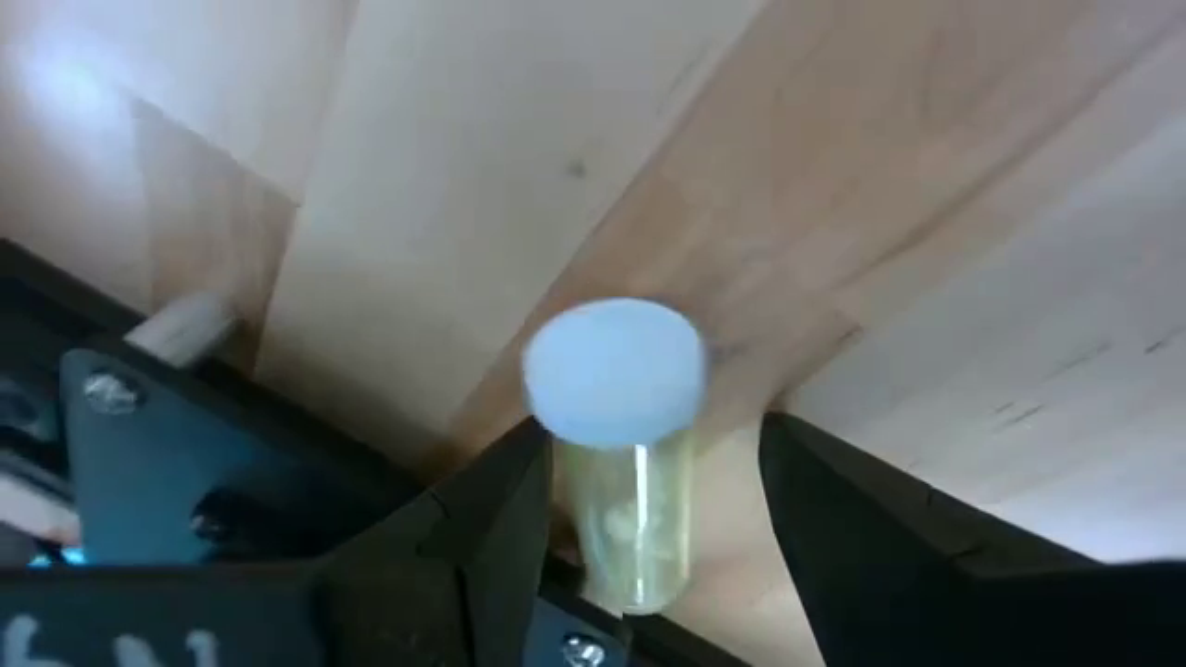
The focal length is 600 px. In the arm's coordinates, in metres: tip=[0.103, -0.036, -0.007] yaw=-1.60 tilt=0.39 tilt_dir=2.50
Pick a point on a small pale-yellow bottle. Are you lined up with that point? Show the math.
Small pale-yellow bottle: pixel (616, 360)
Where the gripper would land: (657, 437)
Offset right in the picture ≈ -0.007 m
Offset up in the picture ≈ 0.017 m
Picture right, in the arm's axes = (cos(yaw), sin(yaw)) = (cos(-1.60), sin(-1.60)) = (-0.029, -1.000)
Picture up, in the arm's axes = (-sin(yaw), cos(yaw)) = (1.000, -0.029)
Move = offset right × picture right + offset up × picture up = -0.007 × (-0.029, -1.000) + 0.017 × (1.000, -0.029) = (0.017, 0.007) m
Goal = tip + move = (0.103, -0.036) + (0.017, 0.007) = (0.120, -0.029) m
Length of the move = √(0.017² + 0.007²) = 0.018 m
Lined up (within 0.02 m)? 0.018 < 0.02, so yes
